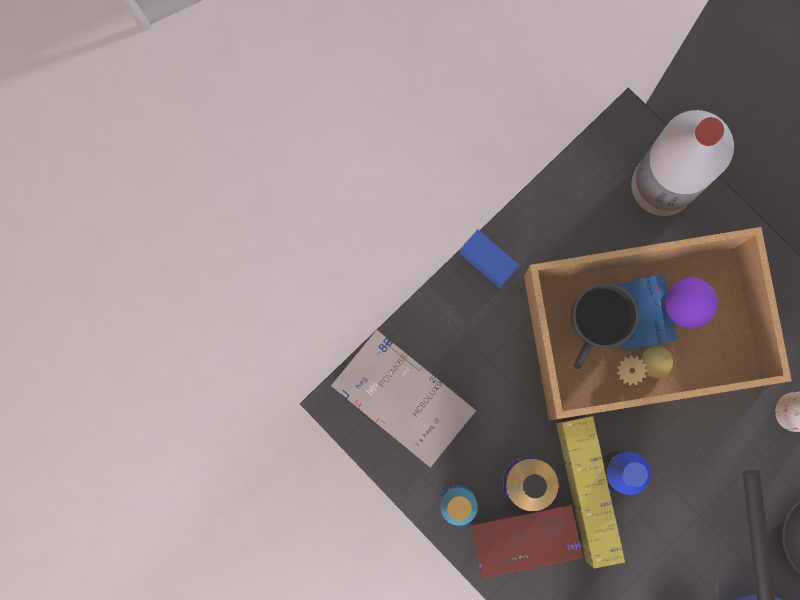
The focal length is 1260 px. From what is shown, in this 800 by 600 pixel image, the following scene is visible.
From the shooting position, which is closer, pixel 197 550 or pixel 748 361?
pixel 748 361

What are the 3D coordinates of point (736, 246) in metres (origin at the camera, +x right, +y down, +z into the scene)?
(0.458, -0.073, 1.711)

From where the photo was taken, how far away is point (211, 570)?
7.716 feet

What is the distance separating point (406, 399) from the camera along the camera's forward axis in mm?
1686

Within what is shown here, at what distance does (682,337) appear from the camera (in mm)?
1718

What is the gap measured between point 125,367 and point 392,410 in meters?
0.880

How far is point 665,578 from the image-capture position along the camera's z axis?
66.39 inches

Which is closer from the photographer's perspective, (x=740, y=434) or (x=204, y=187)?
(x=740, y=434)

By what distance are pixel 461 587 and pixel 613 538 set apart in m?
0.779

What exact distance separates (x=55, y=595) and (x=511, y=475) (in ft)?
3.733

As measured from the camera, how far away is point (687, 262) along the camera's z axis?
1729mm

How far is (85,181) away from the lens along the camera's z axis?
2442 millimetres

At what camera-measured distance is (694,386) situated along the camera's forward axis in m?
1.710

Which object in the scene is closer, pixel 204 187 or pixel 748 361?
pixel 748 361

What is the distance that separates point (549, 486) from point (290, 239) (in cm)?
98.4

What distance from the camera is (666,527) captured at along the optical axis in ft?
5.556

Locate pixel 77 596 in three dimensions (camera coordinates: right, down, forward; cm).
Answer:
(-60.4, 55.5, 235.5)
